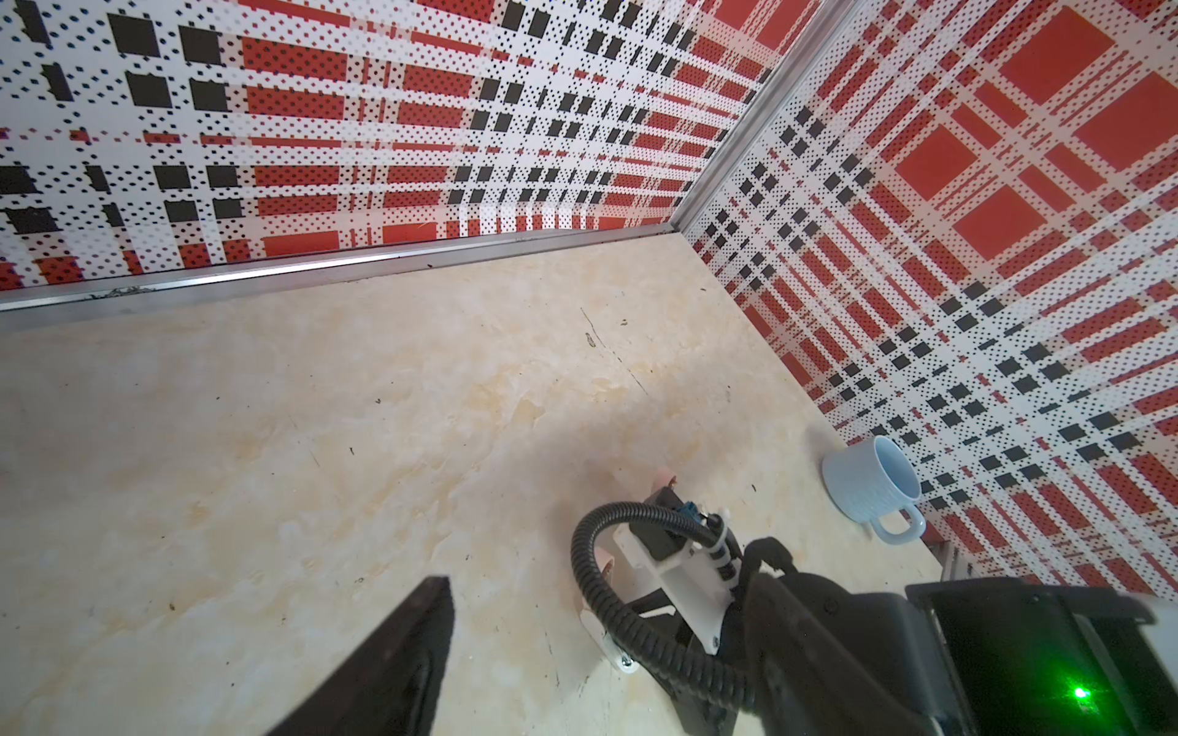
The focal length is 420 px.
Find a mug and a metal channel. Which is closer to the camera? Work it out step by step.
Mug: at (869, 473), depth ≈ 57.8 cm
Metal channel: at (738, 141), depth ≈ 77.1 cm
Depths: 57.8 < 77.1
Closer to the camera: mug
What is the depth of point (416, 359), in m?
0.419
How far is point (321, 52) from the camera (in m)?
0.319
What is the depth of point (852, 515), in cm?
61.1
